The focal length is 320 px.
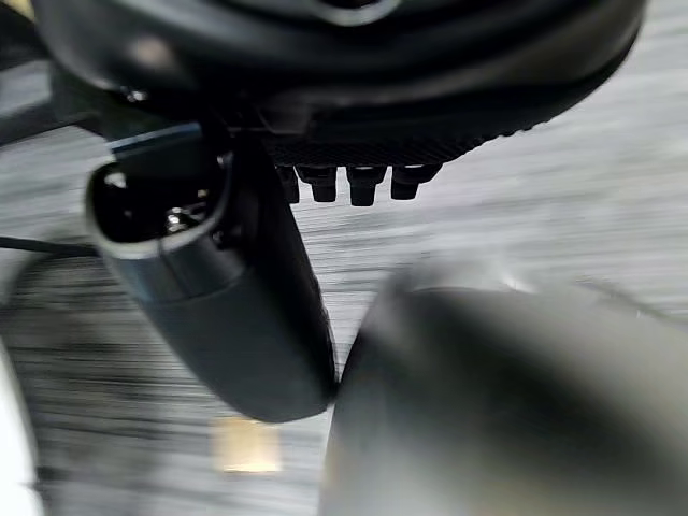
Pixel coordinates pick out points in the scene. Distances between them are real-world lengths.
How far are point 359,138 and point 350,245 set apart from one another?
0.64m

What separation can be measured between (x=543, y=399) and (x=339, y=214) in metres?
0.67

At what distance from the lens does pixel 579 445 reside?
52 millimetres

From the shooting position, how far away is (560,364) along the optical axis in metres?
0.07

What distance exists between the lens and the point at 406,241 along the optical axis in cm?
66.9

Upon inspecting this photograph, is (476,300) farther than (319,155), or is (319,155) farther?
(476,300)

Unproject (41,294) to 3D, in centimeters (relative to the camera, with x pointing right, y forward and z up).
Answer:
(-86.7, 93.0, -7.3)

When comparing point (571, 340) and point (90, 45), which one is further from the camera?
point (571, 340)

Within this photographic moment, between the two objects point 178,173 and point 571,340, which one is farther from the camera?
point 571,340

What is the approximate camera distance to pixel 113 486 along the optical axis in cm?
82.7

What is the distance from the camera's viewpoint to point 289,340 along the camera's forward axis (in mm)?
69

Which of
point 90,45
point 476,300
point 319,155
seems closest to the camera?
point 90,45

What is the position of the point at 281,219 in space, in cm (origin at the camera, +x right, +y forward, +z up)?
(-1.1, 6.0, 0.9)

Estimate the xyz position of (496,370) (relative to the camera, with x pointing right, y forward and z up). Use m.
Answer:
(0.034, 0.071, -0.022)

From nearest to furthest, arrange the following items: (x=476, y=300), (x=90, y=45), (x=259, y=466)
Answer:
(x=90, y=45) < (x=476, y=300) < (x=259, y=466)

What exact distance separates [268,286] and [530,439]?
53mm

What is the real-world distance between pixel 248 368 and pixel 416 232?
2.052 ft

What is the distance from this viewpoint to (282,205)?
0.06 meters

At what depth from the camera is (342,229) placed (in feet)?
2.32

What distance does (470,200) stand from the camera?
64.6cm

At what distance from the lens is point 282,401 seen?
8.6cm

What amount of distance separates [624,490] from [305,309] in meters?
0.06
